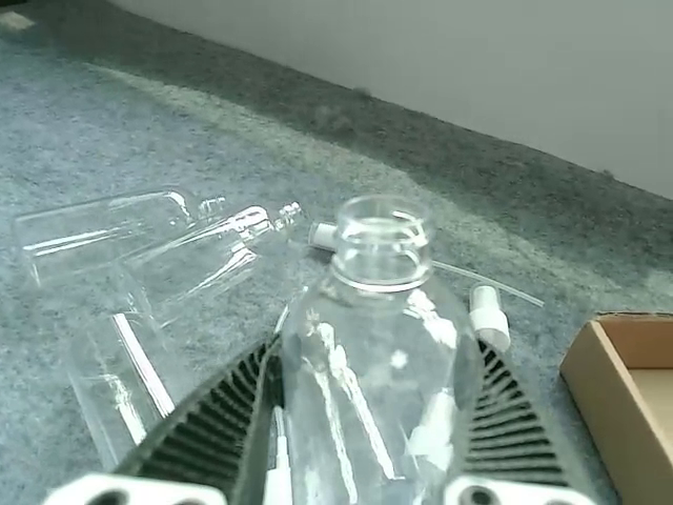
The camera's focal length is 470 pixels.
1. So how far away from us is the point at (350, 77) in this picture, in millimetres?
Its depth is about 515 millimetres.
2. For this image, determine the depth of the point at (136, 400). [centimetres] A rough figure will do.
Approximately 22 centimetres.
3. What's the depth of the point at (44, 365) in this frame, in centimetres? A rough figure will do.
Looks like 23 centimetres.
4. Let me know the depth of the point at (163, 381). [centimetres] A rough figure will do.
Roughly 23 centimetres from the viewpoint.
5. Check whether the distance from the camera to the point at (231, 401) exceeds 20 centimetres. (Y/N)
N
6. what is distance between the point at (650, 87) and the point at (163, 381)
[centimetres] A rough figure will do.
Looks like 41 centimetres.
